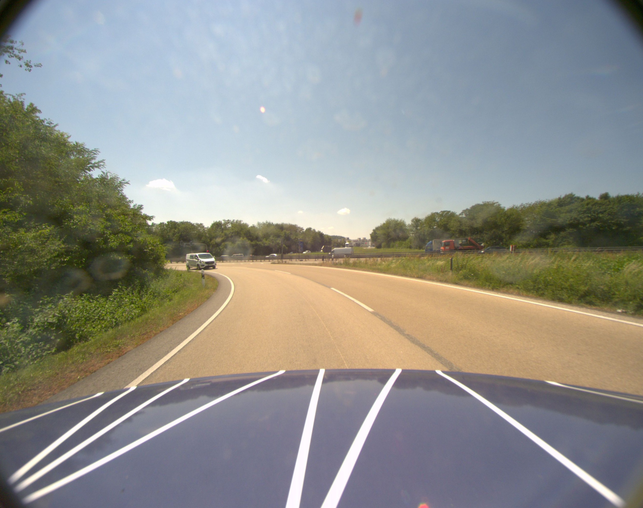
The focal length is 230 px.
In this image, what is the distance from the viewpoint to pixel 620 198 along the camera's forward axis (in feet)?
164

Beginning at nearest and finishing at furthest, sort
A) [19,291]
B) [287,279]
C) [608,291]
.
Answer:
[608,291] → [19,291] → [287,279]

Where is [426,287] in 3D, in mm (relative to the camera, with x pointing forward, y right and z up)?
(8975, 4132, -1243)

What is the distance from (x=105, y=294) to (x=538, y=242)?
78265 millimetres

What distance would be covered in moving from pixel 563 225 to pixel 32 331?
79.6m

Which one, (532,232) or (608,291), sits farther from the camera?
(532,232)

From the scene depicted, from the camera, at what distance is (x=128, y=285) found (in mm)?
9516

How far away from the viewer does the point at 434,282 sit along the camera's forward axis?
992 cm

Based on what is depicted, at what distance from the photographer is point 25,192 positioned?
7.83m

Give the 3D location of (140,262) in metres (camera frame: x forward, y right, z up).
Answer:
(11.16, -9.02, -0.29)

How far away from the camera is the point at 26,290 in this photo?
6220 mm

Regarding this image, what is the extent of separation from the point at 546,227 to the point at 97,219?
268 feet

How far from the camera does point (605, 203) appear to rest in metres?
49.9

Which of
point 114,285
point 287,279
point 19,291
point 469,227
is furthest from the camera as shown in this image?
point 469,227

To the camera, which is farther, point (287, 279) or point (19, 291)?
point (287, 279)

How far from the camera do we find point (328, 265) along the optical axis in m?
21.1

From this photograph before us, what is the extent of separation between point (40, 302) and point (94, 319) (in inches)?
58.7

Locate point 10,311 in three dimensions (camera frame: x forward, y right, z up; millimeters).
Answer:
(5133, -7107, -1255)

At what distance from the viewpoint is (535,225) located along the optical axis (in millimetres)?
57818

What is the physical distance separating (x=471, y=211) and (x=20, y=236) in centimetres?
8895

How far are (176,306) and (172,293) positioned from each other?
85.3 inches

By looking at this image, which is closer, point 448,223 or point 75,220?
point 75,220

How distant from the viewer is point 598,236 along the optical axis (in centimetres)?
4993
